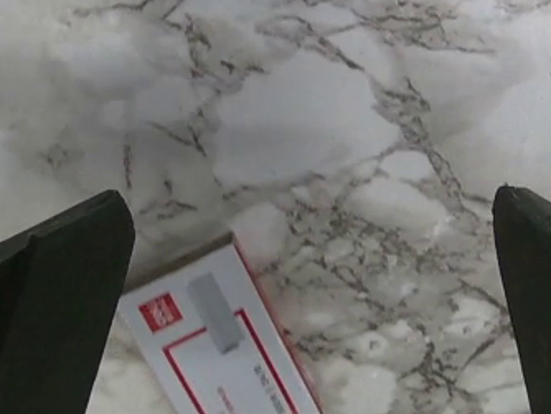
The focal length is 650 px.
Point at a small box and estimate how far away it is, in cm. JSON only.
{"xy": [207, 332], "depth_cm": 20.5}
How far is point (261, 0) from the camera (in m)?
0.191
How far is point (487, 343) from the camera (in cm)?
23.0
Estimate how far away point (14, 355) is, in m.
0.094
